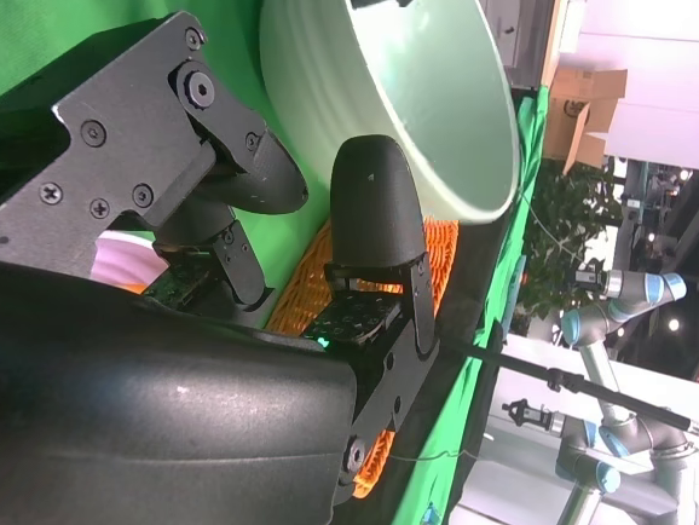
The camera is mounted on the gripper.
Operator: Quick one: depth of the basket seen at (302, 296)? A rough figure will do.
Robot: 0.37 m
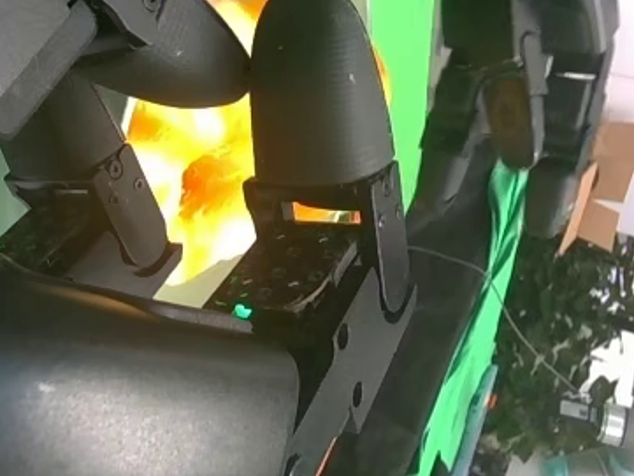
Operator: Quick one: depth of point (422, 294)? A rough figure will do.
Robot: 1.18 m
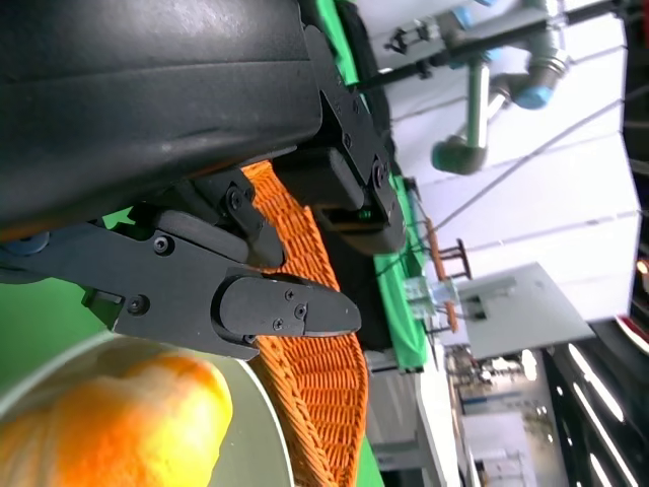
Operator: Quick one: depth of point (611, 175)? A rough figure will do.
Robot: 1.75 m
